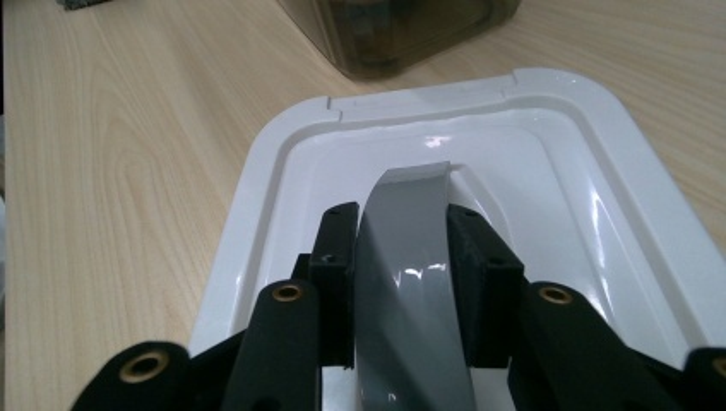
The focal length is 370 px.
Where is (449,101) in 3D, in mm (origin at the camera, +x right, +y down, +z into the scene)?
(42, -51, 181)

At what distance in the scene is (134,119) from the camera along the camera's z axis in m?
0.24

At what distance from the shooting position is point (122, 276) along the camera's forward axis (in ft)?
0.56

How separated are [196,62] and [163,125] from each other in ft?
0.22

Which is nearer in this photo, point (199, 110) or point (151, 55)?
point (199, 110)

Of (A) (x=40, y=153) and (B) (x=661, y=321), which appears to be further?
(A) (x=40, y=153)

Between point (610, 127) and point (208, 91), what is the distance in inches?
9.02

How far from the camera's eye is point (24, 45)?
331 millimetres

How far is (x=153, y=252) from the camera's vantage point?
0.572 ft

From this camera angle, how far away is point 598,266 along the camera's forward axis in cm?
10.5

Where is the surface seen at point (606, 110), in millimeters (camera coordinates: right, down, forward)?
(110, -43, 166)

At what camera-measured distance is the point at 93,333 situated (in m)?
0.15

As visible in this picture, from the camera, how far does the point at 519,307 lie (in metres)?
0.07

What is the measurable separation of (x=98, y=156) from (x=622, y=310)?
0.27 m

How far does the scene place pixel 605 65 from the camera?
0.651 feet

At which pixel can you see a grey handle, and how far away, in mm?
[403, 257], 82 mm

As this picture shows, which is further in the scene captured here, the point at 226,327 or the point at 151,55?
the point at 151,55

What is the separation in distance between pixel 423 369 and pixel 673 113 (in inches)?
7.18
